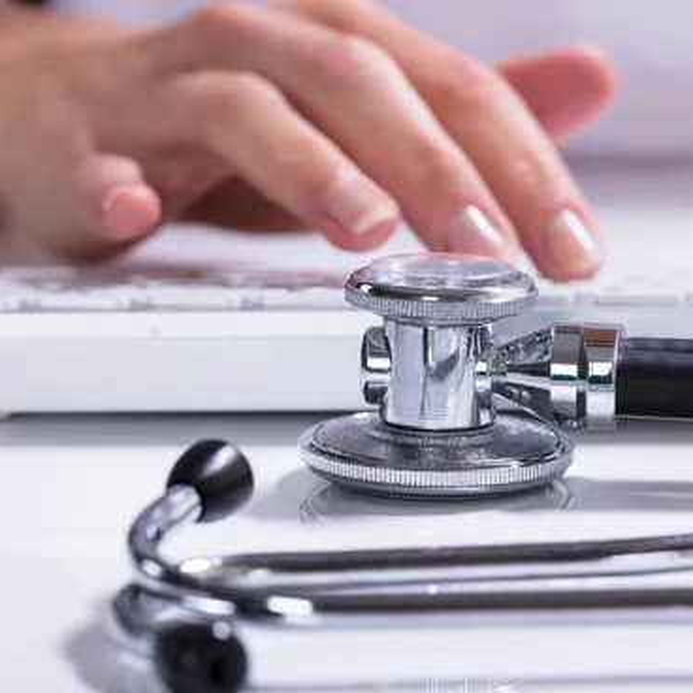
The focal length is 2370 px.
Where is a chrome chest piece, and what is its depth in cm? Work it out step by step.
Pixel: (462, 386)
Endpoints: (300, 439), (616, 349)
Size in the image = sqrt((616 - 300)**2 + (439 - 349)**2) = 329 px
Physical size ~ 5.5 cm
Distance from the camera = focal length * physical size / size in the image = 2370 * 5.5 / 329 = 39.6 cm
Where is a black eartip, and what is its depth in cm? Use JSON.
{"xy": [202, 665], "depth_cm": 31.4}
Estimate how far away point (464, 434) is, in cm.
40.4
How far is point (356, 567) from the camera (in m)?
0.337
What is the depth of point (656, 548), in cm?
34.6
